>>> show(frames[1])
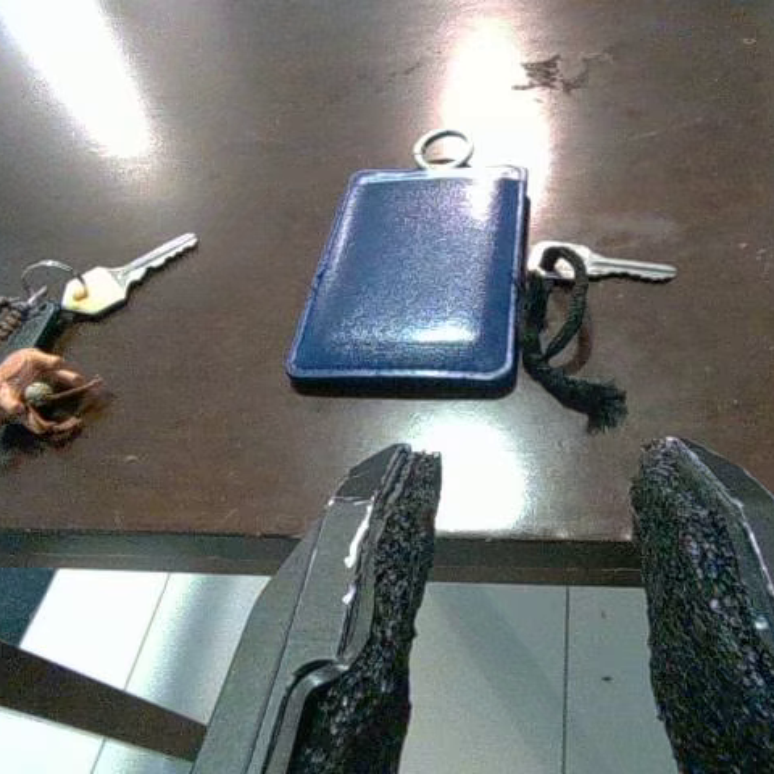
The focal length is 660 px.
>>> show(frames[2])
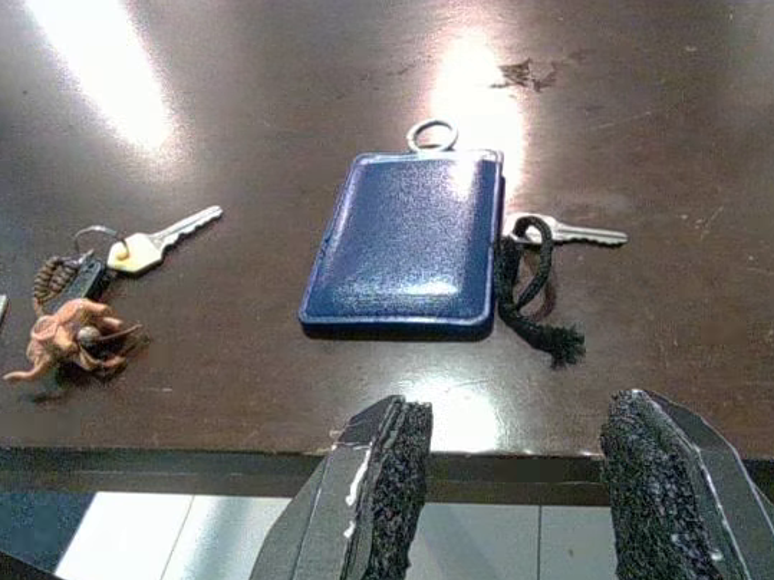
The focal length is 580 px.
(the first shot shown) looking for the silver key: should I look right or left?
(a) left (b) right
a
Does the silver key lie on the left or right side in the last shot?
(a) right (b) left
b
